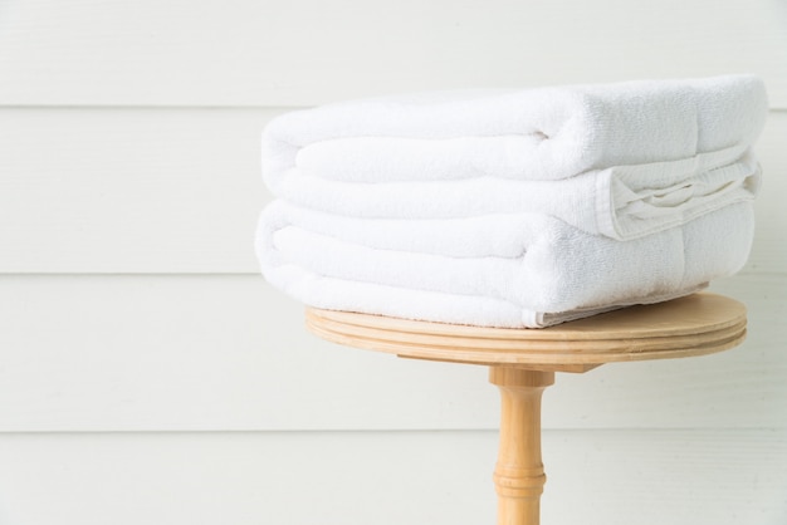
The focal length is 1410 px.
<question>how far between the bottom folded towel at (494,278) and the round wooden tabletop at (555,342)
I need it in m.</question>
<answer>0.066 m or so.</answer>
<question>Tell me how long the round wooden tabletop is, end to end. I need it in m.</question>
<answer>I'd put the round wooden tabletop at 0.306 m.</answer>
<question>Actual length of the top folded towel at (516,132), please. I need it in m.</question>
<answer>0.372 m or so.</answer>
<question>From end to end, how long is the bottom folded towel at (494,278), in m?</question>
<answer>It comes to about 0.358 m.</answer>
